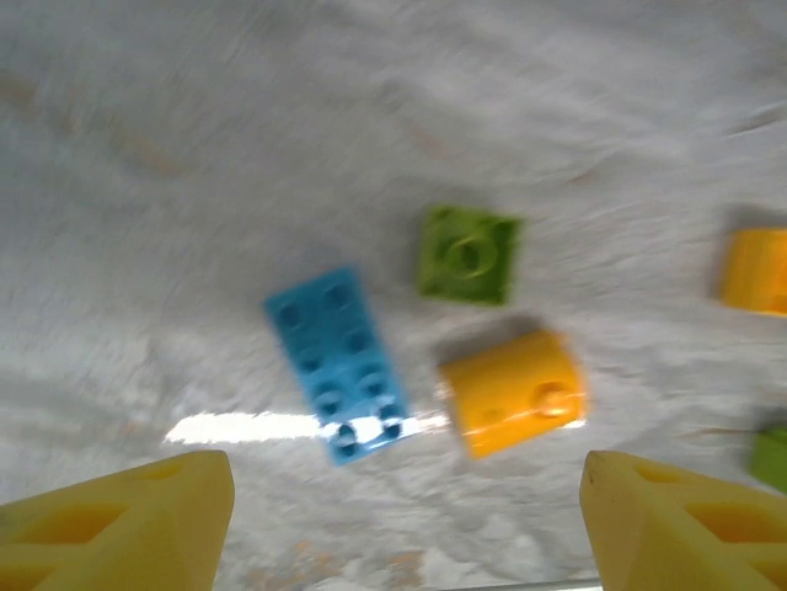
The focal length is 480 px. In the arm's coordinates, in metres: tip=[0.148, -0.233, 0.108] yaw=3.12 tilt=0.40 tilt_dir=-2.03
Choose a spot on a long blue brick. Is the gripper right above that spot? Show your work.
Long blue brick: pixel (338, 365)
Spot straight below the gripper: (368, 382)
Error right in the picture ≈ -0.010 m
Error up in the picture ≈ 0.007 m
Picture right, in the arm's axes = (cos(yaw), sin(yaw)) = (cos(3.12), sin(3.12)) = (-1.000, 0.022)
Picture up, in the arm's axes = (-sin(yaw), cos(yaw)) = (-0.022, -1.000)
Move = error right * picture right + error up * picture up = -0.010 * (-1.000, 0.022) + 0.007 * (-0.022, -1.000) = (0.010, -0.007) m
New position = tip + move = (0.148, -0.233) + (0.010, -0.007) = (0.158, -0.240) m
Length of the move = sqrt(0.010^2 + (-0.007)^2) = 0.012 m
Lined up (within 0.02 m)? 0.012 < 0.02, so yes
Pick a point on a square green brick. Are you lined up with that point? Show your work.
Square green brick: pixel (467, 254)
Spot straight below the gripper: (368, 382)
Error right in the picture ≈ 0.034 m
Error up in the picture ≈ 0.044 m
Picture right, in the arm's axes = (cos(yaw), sin(yaw)) = (cos(3.12), sin(3.12)) = (-1.000, 0.022)
Picture up, in the arm's axes = (-sin(yaw), cos(yaw)) = (-0.022, -1.000)
Move = error right * picture right + error up * picture up = 0.034 * (-1.000, 0.022) + 0.044 * (-0.022, -1.000) = (-0.035, -0.043) m
New position = tip + move = (0.148, -0.233) + (-0.035, -0.043) = (0.113, -0.276) m
Length of the move = sqrt((-0.035)^2 + (-0.043)^2) = 0.055 m
Lined up (within 0.02 m)? 0.055 >= 0.02, so no
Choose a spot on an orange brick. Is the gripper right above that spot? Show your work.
Orange brick: pixel (512, 390)
Spot straight below the gripper: (368, 382)
Error right in the picture ≈ 0.047 m
Error up in the picture ≈ -0.002 m
Picture right, in the arm's axes = (cos(yaw), sin(yaw)) = (cos(3.12), sin(3.12)) = (-1.000, 0.022)
Picture up, in the arm's axes = (-sin(yaw), cos(yaw)) = (-0.022, -1.000)
Move = error right * picture right + error up * picture up = 0.047 * (-1.000, 0.022) + (-0.002) * (-0.022, -1.000) = (-0.047, 0.003) m
New position = tip + move = (0.148, -0.233) + (-0.047, 0.003) = (0.101, -0.230) m
Length of the move = sqrt((-0.047)^2 + 0.003^2) = 0.047 m
Lined up (within 0.02 m)? 0.047 >= 0.02, so no
